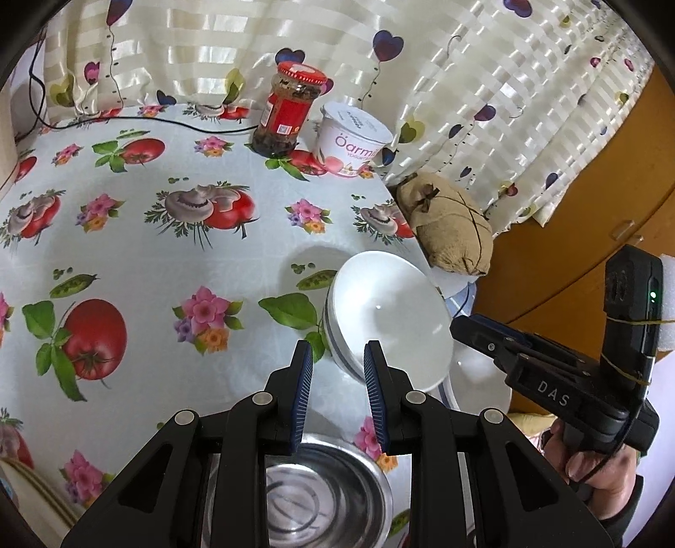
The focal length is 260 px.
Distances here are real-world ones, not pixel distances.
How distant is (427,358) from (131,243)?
0.883 feet

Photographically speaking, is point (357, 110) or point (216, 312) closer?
point (216, 312)

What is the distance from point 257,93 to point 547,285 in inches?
37.59

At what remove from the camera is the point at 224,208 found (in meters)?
0.25

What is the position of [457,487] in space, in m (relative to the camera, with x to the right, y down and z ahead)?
(0.028, 0.047, 0.041)

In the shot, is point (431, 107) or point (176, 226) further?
point (431, 107)

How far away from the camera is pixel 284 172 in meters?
0.32

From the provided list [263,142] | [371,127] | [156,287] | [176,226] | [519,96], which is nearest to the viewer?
[156,287]

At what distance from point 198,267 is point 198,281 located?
1.4cm

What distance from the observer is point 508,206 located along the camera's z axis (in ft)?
2.17

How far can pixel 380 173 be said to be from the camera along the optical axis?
540 millimetres

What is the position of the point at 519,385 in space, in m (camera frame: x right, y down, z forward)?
(0.093, 0.052, 0.099)

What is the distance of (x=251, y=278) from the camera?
0.22m

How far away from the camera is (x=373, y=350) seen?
4.19 inches

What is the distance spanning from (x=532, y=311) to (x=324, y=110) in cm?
87.7

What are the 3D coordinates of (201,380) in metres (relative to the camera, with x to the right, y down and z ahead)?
(-0.098, 0.071, 0.161)

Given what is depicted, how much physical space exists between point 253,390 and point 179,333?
0.07m

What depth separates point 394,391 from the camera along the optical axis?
82 mm

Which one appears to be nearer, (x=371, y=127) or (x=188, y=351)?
(x=188, y=351)

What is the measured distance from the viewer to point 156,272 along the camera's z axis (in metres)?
0.18

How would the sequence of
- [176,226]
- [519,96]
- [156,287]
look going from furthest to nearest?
[519,96] → [176,226] → [156,287]

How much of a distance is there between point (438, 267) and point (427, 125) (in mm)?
316

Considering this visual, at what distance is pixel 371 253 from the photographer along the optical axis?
0.641 feet
